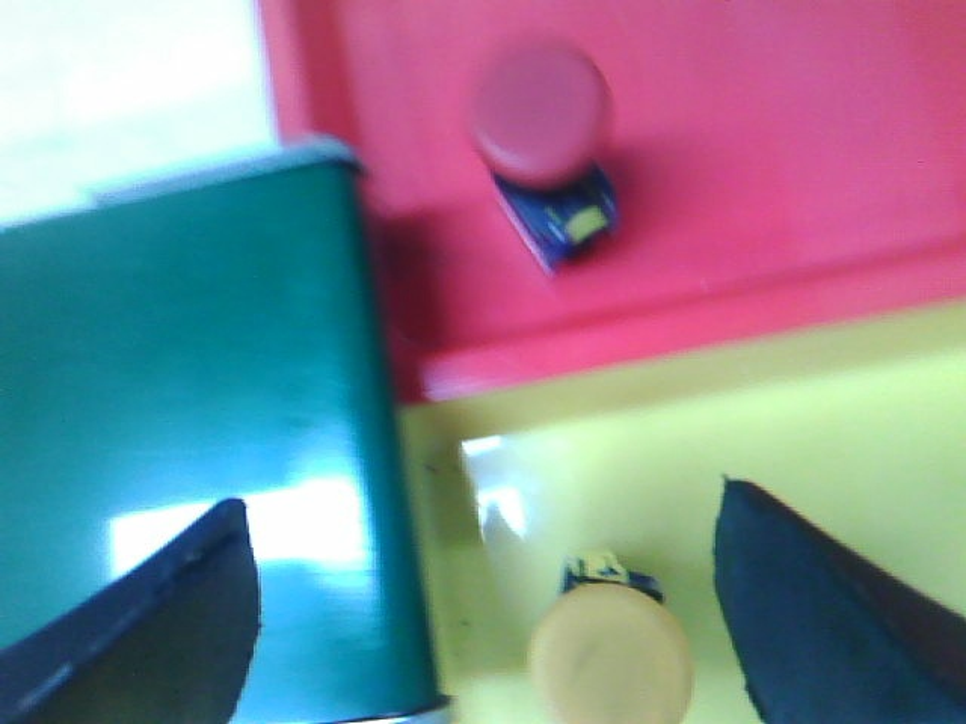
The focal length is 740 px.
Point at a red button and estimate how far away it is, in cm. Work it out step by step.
Position in the image: (541, 106)
Edge pixels: (518, 182), (561, 44)
Size in pixels = √((561 - 518)² + (182 - 44)²) = 145 px
Actual size ≈ 3.7 cm
Distance from the camera = focal length × actual size / size in pixels = 740 × 3.7 / 145 = 18.9 cm
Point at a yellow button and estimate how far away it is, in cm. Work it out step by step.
Position in the image: (609, 649)
Edge pixels: (530, 653), (689, 653)
Size in pixels = 689 - 530 = 159 px
Actual size ≈ 3.6 cm
Distance from the camera = focal length × actual size / size in pixels = 740 × 3.6 / 159 = 16.8 cm
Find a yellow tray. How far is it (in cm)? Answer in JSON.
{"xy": [842, 415], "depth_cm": 24.6}
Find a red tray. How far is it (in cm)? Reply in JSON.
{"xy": [782, 159], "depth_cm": 26.1}
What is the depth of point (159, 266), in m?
0.209
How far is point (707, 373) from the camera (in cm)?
24.0
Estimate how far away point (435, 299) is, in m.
0.268
